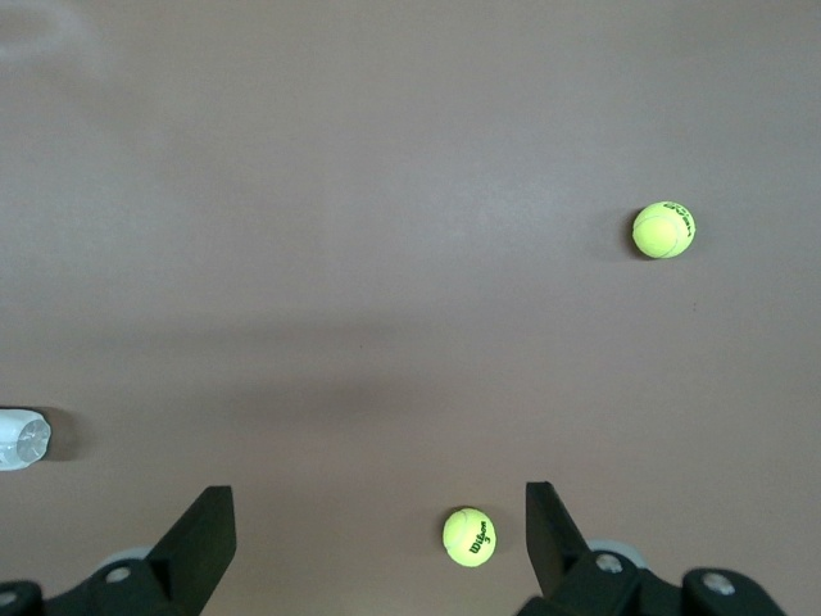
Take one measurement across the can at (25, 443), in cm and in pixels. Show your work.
Physical span ≈ 7.4 cm
Edge pixels: (25, 410), (25, 467)
Apparent span = 467 − 410 = 57 px
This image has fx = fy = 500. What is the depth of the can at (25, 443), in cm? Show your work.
Depth = focal length × physical span / apparent span = 500 × 7.4 / 57 = 64.9 cm
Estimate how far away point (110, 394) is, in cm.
66.5
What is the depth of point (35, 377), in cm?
66.4
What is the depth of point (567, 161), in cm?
61.3
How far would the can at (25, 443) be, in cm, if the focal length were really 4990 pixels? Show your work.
Depth = focal length × physical span / apparent span = 4990 × 7.4 / 57 = 647.8 cm
